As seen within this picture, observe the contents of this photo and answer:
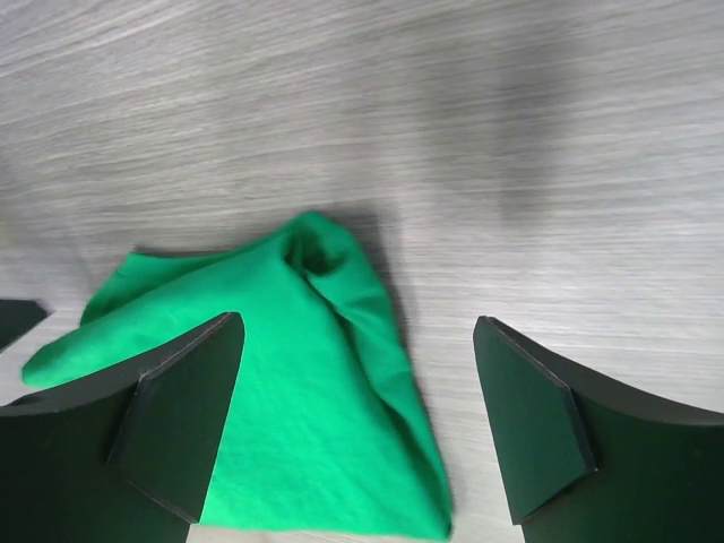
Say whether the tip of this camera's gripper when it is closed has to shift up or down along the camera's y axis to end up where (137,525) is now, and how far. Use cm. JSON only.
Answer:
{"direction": "down", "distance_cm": 3.2}

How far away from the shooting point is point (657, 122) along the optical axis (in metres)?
0.15

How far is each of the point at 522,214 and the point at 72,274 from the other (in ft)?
0.99

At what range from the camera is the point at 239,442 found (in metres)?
0.28

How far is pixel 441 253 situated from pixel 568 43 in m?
0.09

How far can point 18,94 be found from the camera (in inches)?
9.91

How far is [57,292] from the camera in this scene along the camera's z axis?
0.33m

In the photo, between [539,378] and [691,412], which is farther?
[539,378]

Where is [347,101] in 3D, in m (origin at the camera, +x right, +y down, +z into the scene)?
(-0.007, -0.070, 0.183)

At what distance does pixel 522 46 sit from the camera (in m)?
0.15

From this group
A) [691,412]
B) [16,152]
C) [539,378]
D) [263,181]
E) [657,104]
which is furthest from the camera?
[16,152]

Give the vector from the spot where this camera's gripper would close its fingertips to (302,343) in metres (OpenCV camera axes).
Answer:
(-0.028, 0.018, 0.071)

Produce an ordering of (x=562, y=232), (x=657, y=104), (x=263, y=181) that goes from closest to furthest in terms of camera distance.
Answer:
1. (x=657, y=104)
2. (x=562, y=232)
3. (x=263, y=181)

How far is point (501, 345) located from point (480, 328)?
0.95 inches

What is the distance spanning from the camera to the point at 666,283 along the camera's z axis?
169 millimetres

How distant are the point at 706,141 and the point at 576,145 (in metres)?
0.04

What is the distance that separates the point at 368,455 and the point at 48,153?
262mm

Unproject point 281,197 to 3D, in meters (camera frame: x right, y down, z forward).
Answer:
(-0.040, -0.036, 0.216)

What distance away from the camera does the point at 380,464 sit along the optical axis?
251mm

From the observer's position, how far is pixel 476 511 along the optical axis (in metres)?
0.27

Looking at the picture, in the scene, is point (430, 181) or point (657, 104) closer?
point (657, 104)

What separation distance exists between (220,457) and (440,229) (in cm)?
21.6

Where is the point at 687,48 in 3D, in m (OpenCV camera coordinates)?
(0.100, -0.069, 0.136)

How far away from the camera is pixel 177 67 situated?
8.09 inches

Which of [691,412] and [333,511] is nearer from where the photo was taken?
[691,412]

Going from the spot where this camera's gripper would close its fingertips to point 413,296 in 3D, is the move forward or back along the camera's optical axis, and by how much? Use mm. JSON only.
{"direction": "forward", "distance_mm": 65}

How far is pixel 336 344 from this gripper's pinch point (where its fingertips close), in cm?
6.9
